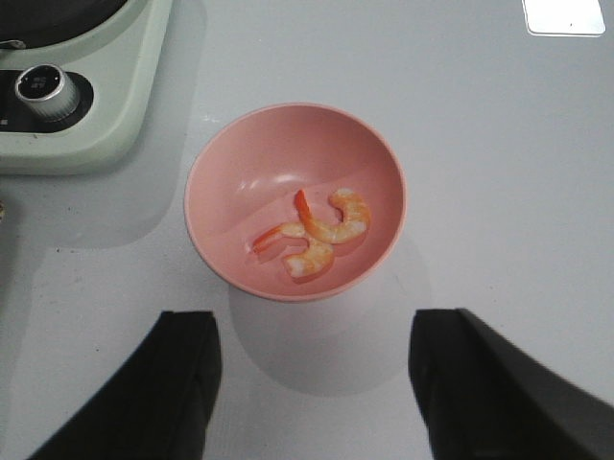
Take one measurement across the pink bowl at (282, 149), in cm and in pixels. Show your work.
Actual span: about 13.2 cm
Edges: (184, 202), (405, 202)
Span in the image = 405 - 184 = 221 px
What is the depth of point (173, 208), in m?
0.351
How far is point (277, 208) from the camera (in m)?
0.336
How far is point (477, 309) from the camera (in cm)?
31.2
